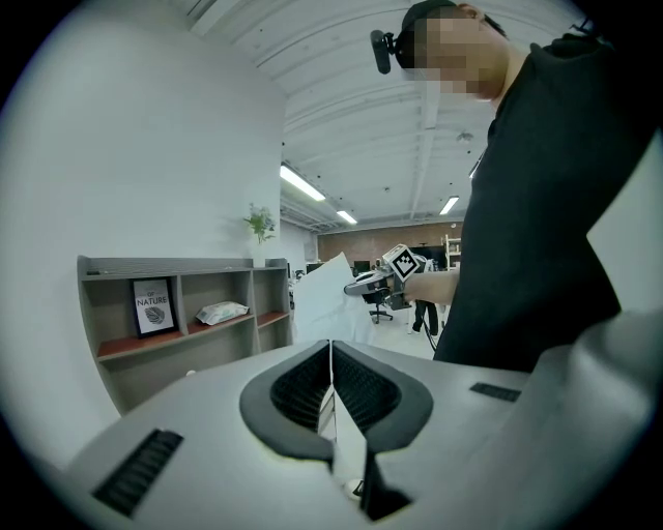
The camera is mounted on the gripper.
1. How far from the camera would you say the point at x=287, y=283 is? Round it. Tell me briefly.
Approximately 0.9 meters.
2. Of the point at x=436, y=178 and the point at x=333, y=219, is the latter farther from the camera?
yes
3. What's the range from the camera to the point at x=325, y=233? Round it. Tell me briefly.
I'd estimate 5.2 meters.
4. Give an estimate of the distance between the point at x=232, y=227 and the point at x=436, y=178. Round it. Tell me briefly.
My estimate is 3.7 meters.
